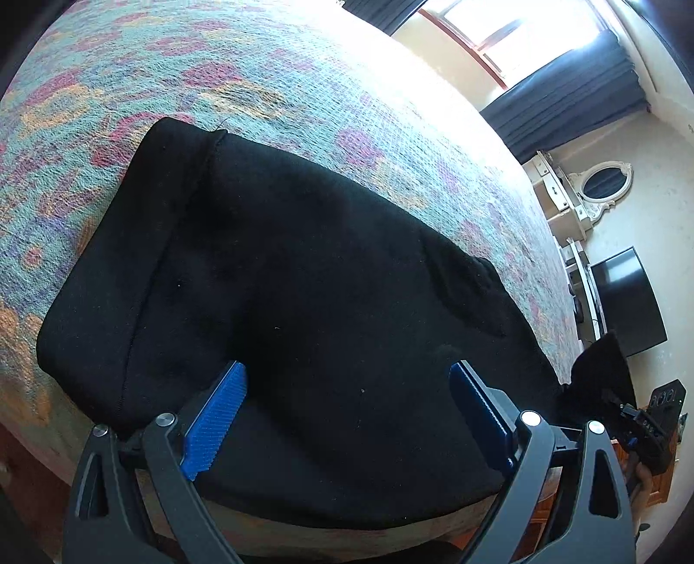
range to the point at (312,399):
14 centimeters.
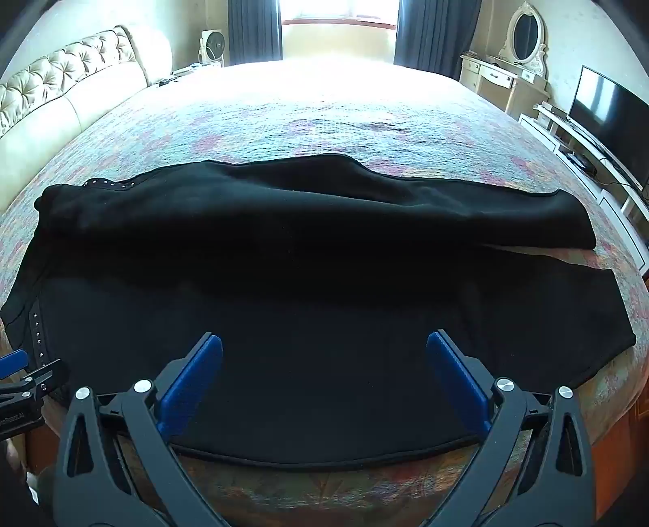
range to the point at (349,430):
13 centimeters.
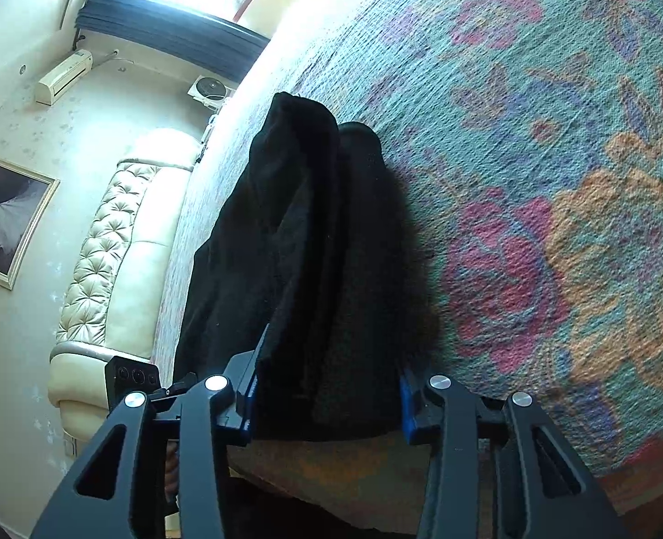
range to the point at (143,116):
198 centimeters.
